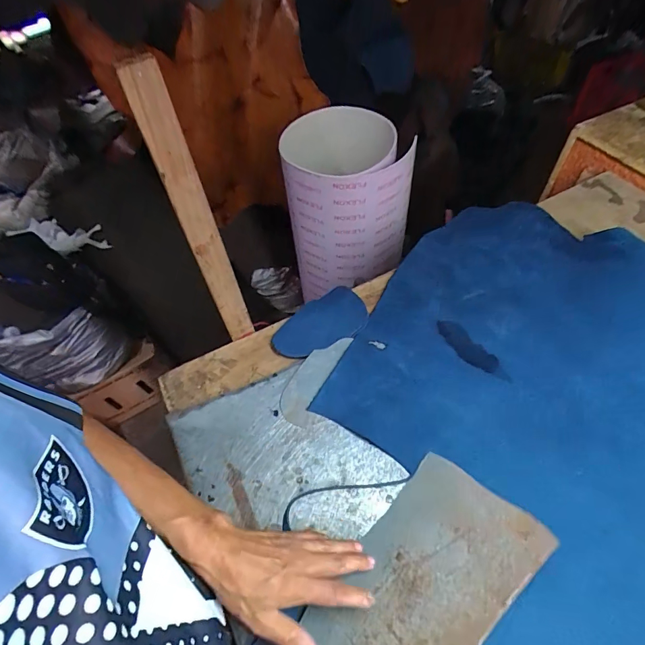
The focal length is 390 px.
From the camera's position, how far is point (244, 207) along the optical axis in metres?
1.277

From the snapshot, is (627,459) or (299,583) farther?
(627,459)

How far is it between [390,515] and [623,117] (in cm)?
91.9

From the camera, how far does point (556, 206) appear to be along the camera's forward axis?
79.8 cm

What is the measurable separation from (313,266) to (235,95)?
501 mm

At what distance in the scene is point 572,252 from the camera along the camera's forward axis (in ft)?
2.185

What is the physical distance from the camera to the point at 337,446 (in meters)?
0.520

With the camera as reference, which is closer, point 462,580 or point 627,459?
point 462,580

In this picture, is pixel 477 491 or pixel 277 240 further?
pixel 277 240

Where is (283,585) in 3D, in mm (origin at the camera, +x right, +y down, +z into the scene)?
(-36, 242, 361)

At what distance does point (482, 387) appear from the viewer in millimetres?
559

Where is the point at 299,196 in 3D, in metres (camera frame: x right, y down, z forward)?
(-0.050, -0.272, 0.848)

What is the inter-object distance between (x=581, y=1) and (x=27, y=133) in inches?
102.35

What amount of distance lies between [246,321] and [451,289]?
34.3cm

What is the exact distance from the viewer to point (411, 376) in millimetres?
571

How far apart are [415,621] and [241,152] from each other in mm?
1164

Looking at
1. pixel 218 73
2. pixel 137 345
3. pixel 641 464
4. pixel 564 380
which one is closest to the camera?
pixel 641 464

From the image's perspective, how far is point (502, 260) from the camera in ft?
2.231

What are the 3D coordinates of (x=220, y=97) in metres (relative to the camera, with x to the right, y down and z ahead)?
(-0.270, -0.599, 1.044)

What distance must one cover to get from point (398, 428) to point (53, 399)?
39.5 cm

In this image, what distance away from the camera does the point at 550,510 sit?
464 millimetres

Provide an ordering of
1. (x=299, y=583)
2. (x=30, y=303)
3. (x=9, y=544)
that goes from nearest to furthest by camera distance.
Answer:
(x=9, y=544) < (x=299, y=583) < (x=30, y=303)

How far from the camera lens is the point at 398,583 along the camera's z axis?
0.408 m
